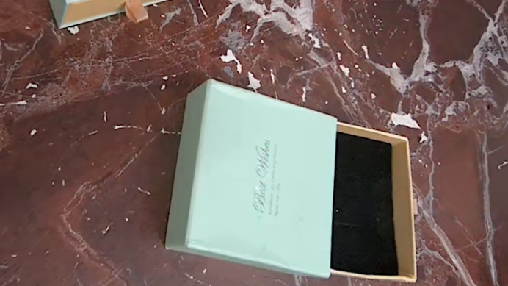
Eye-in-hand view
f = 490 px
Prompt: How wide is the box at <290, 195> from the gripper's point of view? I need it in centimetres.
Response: 9.2 centimetres

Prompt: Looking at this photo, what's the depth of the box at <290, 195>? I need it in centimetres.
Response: 29.0 centimetres

